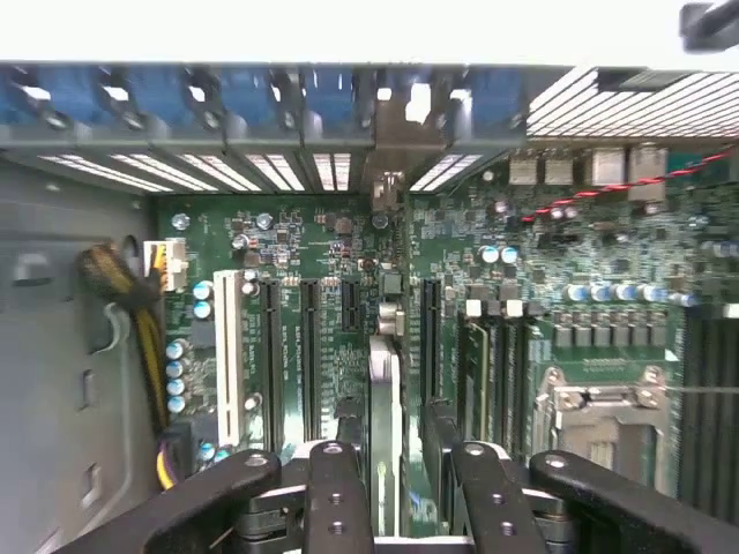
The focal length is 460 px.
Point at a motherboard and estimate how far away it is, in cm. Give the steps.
Location: (529, 299)
Edges: (169, 382), (684, 316)
Span in pixels = sqrt((684 - 169)^2 + (382 - 316)^2) = 519 px
Actual span ≈ 27.2 cm
Distance from the camera = focal length * actual span / span in pixels = 460 * 27.2 / 519 = 24.1 cm
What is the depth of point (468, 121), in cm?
12.2
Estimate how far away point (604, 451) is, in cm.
24.2
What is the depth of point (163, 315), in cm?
22.7
